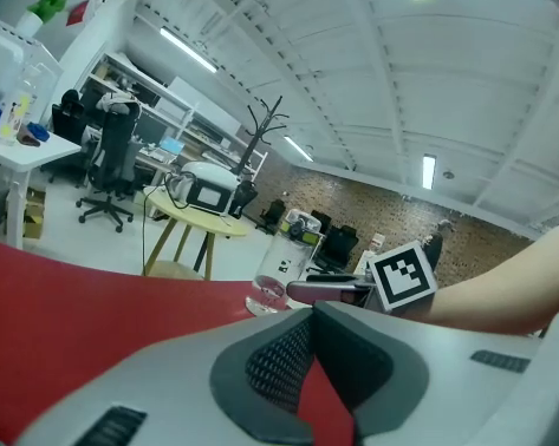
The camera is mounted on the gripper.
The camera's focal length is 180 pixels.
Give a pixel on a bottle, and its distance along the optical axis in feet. (277,271), 0.9 feet
